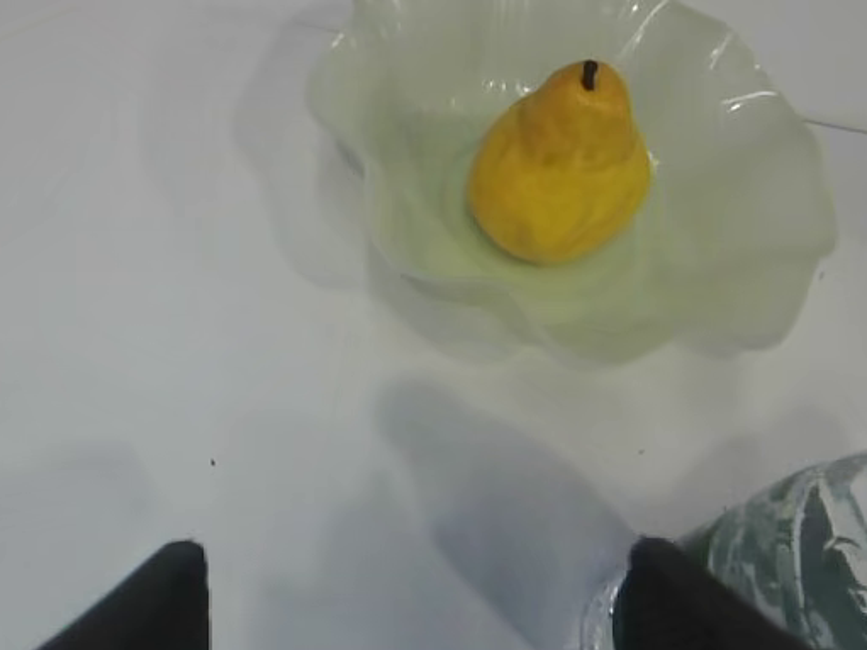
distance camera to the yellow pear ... 12.4 inches.
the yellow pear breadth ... 2.8 inches.
